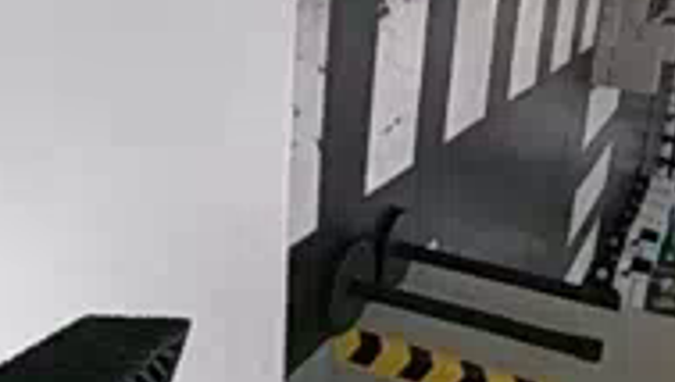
Input: how far away is the spot at <605, 255> from the camera in this shot
Round it.
Output: 30 feet
Input: What is the true 3D distance from the spot at <494, 205> to the spot at <344, 62>? Round it.
Output: 7 feet
Input: Say the depth of the spot at <137, 219>. Round it.
Output: 2 feet
Input: From the viewpoint of this shot, is the spot at <573, 315> under 5.5 feet away? Yes or no?
Output: No
Input: Depth reading at the spot at <194, 333>? Round it.
Output: 2 feet
Input: Which of the spot at <494, 205> or the spot at <344, 62> is the shorter distance from the camera?
Output: The spot at <344, 62>
Input: Using depth, how far is the spot at <605, 255> from the spot at <137, 219>? Round it.
Output: 30 feet
